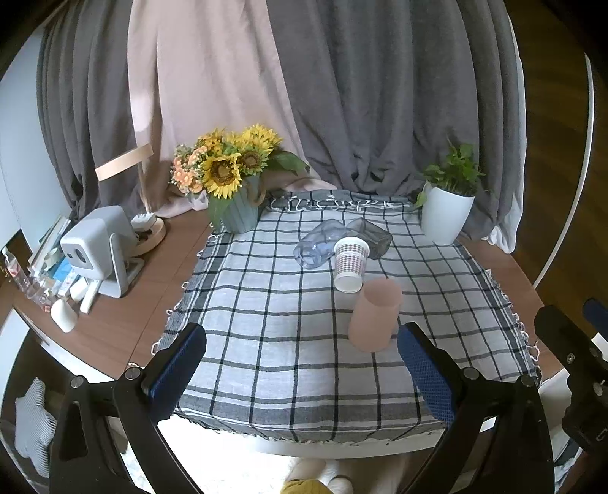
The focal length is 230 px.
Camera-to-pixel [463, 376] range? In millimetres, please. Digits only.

60

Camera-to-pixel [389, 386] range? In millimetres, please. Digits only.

284

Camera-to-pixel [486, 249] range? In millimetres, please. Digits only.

524

